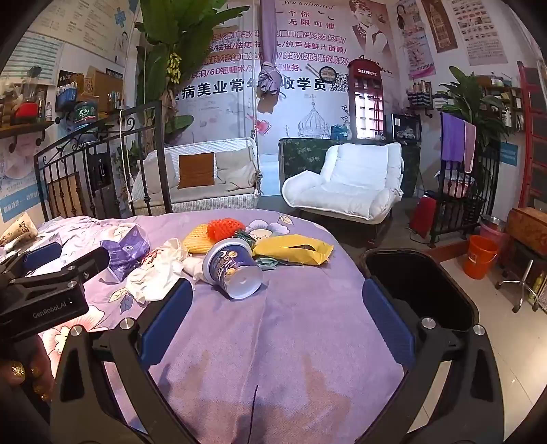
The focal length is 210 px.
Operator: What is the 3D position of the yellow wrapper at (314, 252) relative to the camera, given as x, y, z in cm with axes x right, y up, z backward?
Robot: (6.6, -5.5, -36.8)
